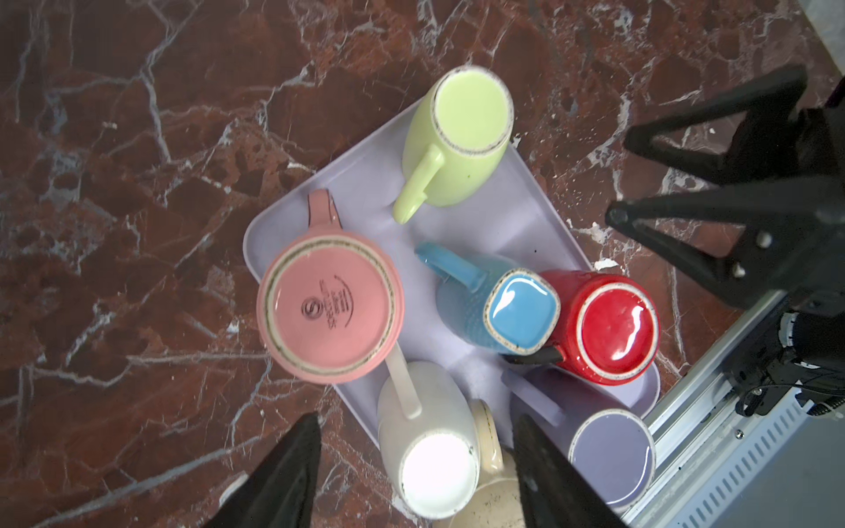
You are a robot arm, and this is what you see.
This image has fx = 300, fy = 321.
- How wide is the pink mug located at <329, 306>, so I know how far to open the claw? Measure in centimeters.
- 8.3 centimetres
